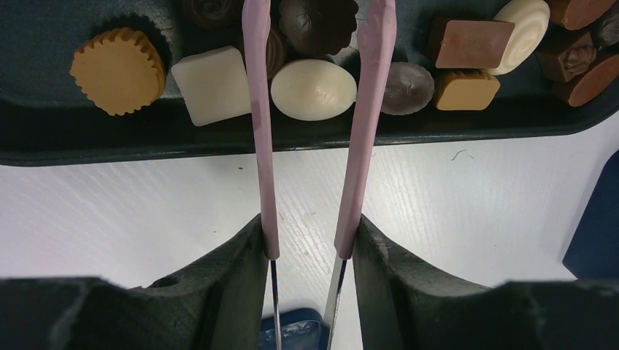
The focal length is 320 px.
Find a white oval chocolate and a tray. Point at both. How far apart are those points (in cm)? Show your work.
White oval chocolate: at (312, 84), depth ≈ 13.5 cm
Tray: at (57, 131), depth ≈ 12.4 cm
Difference in the image plane ≈ 10.4 cm
Depth difference = 13.5 - 12.4 = 1.1 cm
Total distance = sqrt(difference in the image plane^2 + depth difference^2) = sqrt(10.4^2 + 1.1^2) = 10.5 cm
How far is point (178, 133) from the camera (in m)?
0.133
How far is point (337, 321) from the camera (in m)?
0.304
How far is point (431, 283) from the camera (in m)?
0.068
